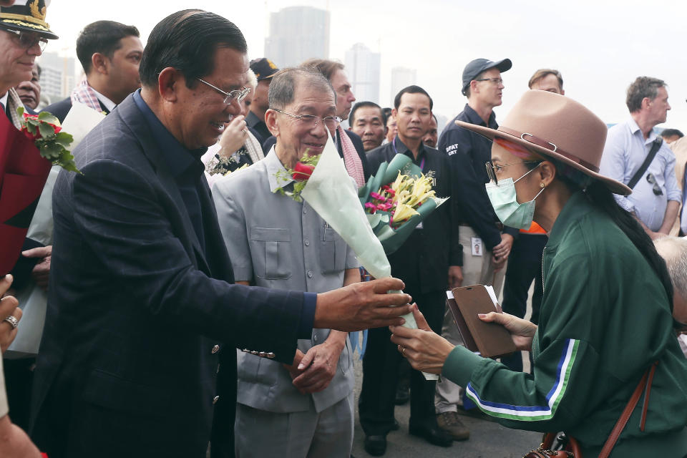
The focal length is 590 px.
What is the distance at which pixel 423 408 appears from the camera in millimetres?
4992

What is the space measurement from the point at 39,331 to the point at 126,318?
1.15 meters

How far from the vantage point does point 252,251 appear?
2.87m

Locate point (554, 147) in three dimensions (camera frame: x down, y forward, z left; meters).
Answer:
(-0.33, 2.37, -0.85)

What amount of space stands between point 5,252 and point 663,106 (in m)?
7.40

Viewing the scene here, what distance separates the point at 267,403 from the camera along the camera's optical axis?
2732mm

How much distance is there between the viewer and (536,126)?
2441 mm

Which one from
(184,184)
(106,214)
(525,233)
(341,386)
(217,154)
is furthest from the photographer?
(525,233)

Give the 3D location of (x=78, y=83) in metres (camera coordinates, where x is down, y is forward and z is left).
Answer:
(-1.08, 4.35, 1.96)

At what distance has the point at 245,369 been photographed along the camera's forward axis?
281cm

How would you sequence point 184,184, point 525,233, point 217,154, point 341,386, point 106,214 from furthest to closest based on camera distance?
point 525,233
point 217,154
point 341,386
point 184,184
point 106,214

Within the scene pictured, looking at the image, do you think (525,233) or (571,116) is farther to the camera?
(525,233)

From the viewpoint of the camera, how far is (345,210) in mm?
2223

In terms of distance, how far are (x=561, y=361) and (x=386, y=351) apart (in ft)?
9.52

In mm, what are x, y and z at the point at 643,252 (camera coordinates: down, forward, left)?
(91, 2225, -1136)

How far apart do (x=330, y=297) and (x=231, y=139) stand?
108 inches

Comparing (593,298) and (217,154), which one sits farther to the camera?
(217,154)

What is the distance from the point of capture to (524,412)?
2150mm

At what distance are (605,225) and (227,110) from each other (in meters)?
1.46

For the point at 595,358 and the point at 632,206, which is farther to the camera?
the point at 632,206

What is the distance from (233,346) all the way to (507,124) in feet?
4.91

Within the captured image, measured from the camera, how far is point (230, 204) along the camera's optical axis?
288 centimetres

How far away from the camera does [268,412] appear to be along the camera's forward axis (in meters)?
2.77
